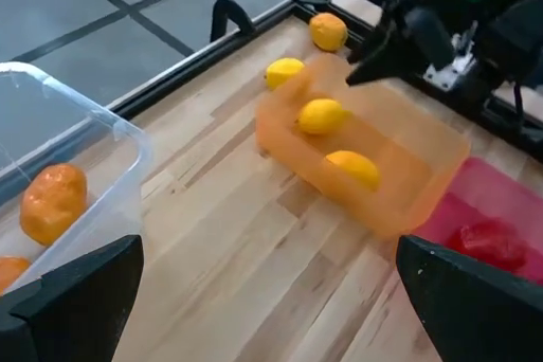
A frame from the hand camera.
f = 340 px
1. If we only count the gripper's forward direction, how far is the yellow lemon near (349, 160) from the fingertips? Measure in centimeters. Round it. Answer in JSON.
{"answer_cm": 34}
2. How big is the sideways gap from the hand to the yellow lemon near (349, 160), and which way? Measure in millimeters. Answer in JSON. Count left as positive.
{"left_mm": -128}
